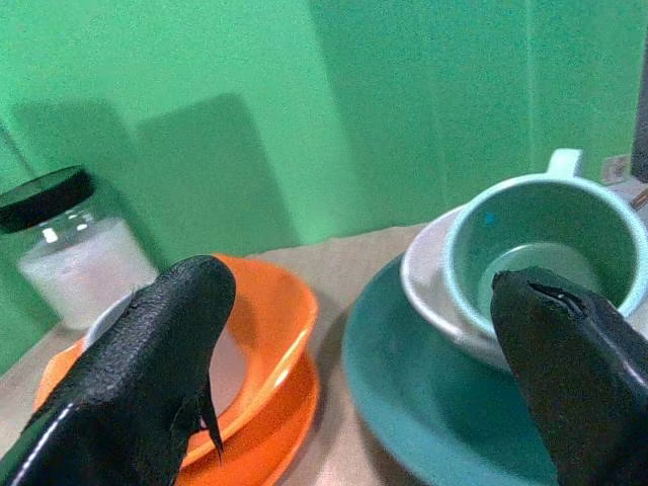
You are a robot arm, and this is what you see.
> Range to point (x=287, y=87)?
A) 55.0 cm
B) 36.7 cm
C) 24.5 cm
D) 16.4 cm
B
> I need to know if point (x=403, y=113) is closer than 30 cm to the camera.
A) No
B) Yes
A
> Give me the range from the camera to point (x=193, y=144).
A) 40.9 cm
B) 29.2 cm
A
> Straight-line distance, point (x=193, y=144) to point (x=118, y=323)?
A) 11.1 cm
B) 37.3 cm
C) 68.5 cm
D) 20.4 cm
B
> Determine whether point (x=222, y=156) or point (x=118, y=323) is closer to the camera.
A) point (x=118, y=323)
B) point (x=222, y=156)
A
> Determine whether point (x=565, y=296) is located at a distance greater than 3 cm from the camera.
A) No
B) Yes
B
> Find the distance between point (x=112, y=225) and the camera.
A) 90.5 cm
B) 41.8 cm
B
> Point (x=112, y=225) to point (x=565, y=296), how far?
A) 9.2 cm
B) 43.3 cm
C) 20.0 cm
B
